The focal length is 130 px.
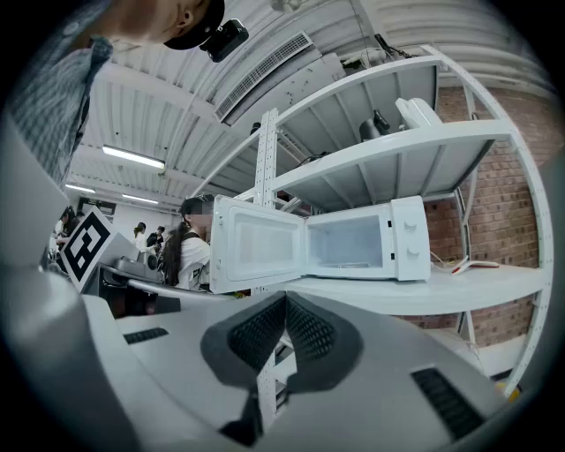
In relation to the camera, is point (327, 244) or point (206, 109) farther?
point (206, 109)

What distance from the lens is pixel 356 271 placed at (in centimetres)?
41.1

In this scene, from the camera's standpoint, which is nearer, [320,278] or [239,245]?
[239,245]

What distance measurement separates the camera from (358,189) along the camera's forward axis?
620 millimetres

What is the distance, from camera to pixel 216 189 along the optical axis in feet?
4.733

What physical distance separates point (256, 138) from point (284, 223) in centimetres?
62.6

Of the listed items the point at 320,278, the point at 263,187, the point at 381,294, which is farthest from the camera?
the point at 263,187

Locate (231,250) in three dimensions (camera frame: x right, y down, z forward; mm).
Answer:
(-134, 65, 322)

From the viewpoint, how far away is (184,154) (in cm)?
199.1

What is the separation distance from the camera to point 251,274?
35.7cm

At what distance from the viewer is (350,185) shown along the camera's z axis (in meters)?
0.588

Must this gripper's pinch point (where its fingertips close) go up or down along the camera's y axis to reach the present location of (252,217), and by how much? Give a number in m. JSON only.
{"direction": "up", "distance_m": 0.074}

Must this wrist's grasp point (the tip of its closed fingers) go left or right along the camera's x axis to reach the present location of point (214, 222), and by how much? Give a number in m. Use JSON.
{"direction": "left", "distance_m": 0.163}

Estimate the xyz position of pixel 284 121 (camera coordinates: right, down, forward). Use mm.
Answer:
(1, -565, 622)

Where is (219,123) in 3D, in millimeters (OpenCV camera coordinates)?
(-767, -1197, 1254)

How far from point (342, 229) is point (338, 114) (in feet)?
2.103

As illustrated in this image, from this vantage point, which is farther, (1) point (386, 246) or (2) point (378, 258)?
(2) point (378, 258)

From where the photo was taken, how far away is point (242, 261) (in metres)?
0.345

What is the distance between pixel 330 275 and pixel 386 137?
19.48 inches

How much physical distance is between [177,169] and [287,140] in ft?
9.896

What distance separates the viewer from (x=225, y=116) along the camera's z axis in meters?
1.186

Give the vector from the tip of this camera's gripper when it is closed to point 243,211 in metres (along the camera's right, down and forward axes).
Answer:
(-0.107, -0.090, 0.251)

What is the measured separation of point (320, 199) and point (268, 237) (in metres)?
0.482

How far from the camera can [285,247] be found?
0.472 m

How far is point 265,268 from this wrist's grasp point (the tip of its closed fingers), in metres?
0.305

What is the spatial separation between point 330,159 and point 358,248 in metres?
0.482

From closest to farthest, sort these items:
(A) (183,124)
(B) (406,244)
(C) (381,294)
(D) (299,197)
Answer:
(C) (381,294), (B) (406,244), (D) (299,197), (A) (183,124)
